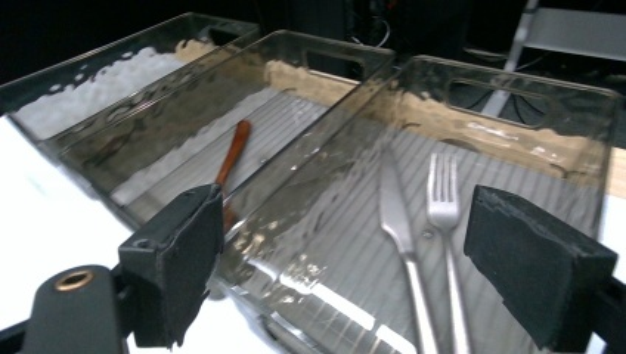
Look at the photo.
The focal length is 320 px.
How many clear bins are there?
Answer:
There are three clear bins.
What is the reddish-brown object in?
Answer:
It is in the middle clear bin.
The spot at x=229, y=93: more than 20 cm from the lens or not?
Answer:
Yes
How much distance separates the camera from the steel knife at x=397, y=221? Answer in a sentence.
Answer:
The depth of the steel knife at x=397, y=221 is 25.4 cm.
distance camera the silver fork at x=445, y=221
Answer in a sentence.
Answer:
Looking through the camera, the silver fork at x=445, y=221 is about 25.2 cm away.
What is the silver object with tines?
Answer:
A fork
